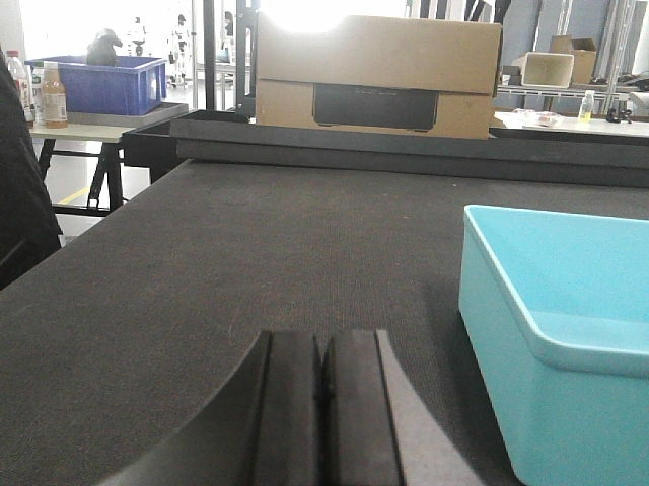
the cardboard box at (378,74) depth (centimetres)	98.3
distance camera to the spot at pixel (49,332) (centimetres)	41.8
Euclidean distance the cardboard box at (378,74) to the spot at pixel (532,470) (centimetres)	82.1
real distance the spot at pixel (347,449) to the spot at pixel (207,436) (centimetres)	2.1
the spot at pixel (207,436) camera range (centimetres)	7.5
